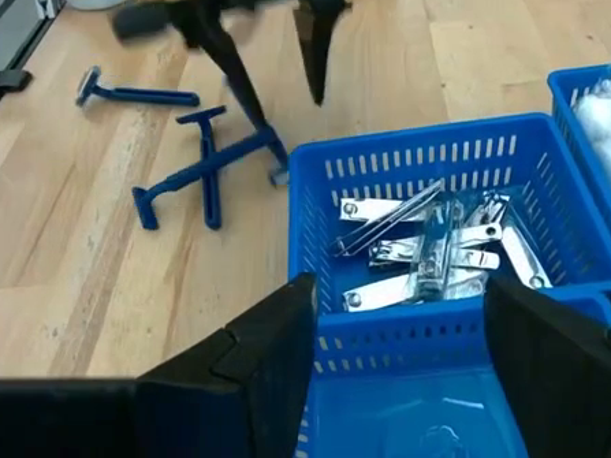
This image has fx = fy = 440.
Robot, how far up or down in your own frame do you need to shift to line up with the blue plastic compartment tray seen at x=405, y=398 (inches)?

4.3 inches down

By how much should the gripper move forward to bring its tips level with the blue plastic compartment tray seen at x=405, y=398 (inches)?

3.2 inches

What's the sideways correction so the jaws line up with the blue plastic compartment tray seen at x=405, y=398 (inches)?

0.6 inches right

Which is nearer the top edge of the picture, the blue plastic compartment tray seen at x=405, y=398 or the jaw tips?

the jaw tips

